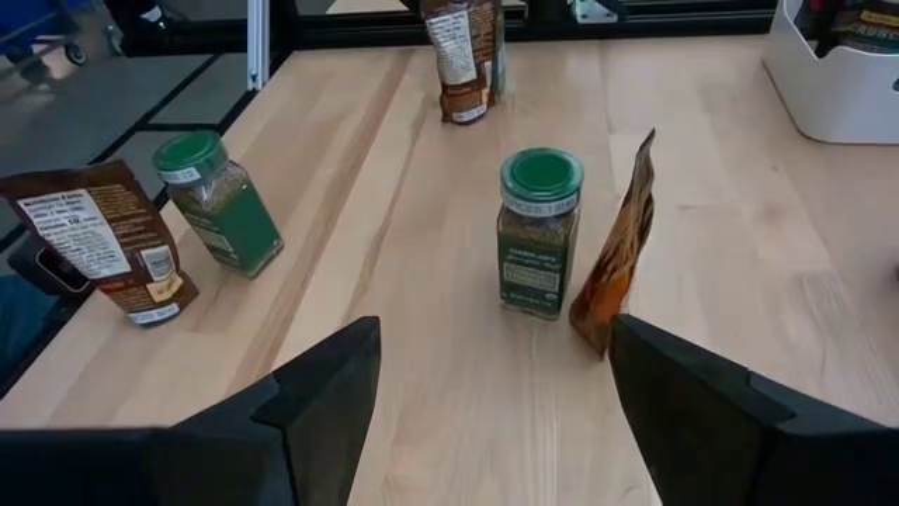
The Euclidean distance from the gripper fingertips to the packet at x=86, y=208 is 30 cm.
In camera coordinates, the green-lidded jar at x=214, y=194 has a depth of 30 cm.
